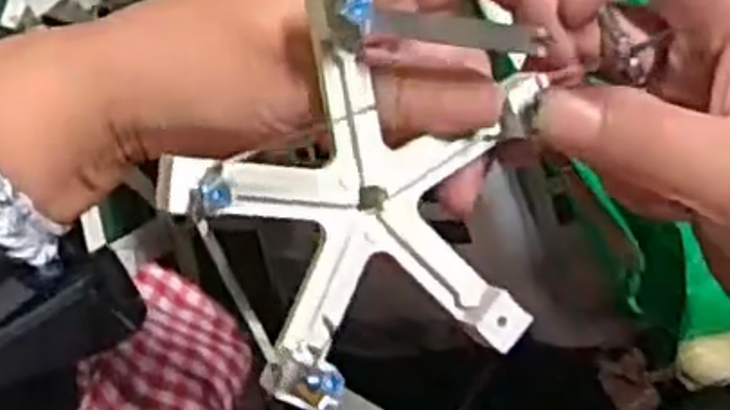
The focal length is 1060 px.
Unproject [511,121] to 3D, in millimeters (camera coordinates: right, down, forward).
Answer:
(39, -22, 292)

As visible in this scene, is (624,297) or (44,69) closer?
(44,69)

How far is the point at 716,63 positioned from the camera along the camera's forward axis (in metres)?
0.29

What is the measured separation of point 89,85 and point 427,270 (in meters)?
0.11

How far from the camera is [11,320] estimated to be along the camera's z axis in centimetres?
33.4

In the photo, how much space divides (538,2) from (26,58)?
145mm

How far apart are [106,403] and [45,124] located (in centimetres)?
24.1

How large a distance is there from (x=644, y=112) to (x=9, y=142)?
0.566 feet

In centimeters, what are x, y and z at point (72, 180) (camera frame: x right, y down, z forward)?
(-8.7, -0.7, 31.1)

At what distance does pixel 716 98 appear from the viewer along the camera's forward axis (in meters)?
0.29

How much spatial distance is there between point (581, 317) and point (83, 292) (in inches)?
7.88

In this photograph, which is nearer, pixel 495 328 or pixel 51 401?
pixel 495 328

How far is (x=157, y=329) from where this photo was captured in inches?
23.49

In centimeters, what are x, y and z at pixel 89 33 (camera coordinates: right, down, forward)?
(-7.7, -4.8, 29.2)

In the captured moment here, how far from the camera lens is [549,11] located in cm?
30.0

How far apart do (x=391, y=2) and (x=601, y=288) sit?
173 mm

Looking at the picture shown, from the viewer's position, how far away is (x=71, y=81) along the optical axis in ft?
0.97

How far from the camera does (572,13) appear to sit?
0.30 m

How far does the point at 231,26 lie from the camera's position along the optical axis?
0.946 feet

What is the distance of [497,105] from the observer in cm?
28.3
